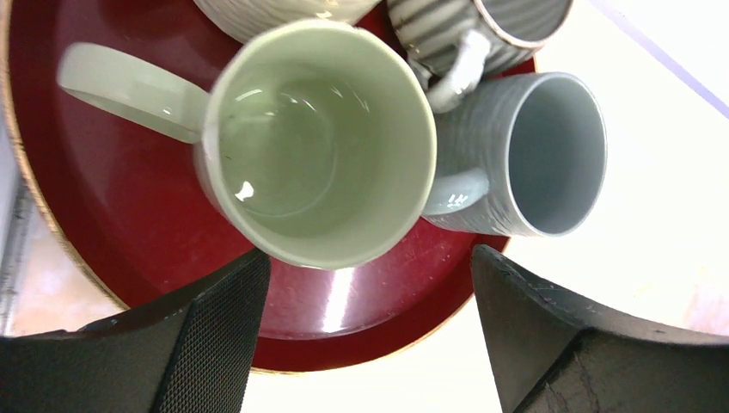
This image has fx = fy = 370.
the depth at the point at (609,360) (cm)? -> 6.4 cm
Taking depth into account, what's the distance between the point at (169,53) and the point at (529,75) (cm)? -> 18.1 cm
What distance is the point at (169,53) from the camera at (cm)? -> 17.9 cm
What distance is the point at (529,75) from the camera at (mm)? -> 192 mm
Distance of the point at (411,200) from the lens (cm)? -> 14.9 cm
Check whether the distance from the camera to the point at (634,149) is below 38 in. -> yep
